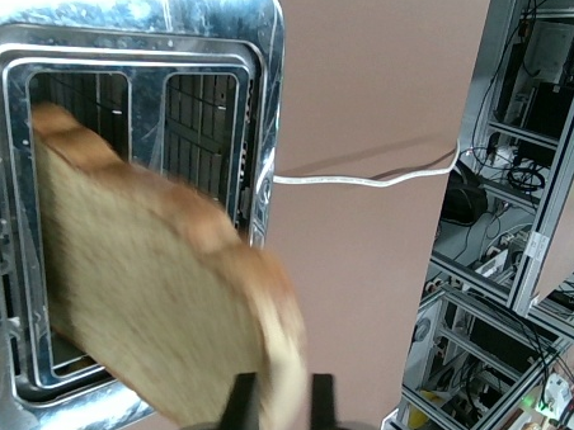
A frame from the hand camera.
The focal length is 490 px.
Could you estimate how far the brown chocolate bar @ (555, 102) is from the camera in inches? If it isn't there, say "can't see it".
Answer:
can't see it
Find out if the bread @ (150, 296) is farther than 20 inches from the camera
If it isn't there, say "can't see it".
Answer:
No
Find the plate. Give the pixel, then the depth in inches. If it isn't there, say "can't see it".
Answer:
can't see it
